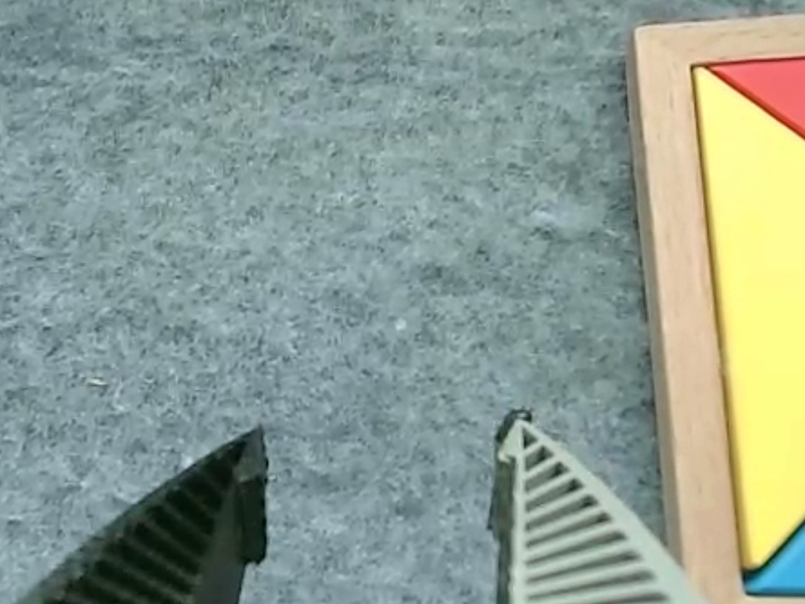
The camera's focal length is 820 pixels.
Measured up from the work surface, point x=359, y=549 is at 0 cm.
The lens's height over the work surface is 17 cm.
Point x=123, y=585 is 8 cm above the work surface.
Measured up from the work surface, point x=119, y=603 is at 8 cm.
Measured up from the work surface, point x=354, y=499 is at 0 cm.
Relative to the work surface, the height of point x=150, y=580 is 7 cm.
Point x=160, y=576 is 7 cm above the work surface.
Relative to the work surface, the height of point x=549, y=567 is 7 cm.
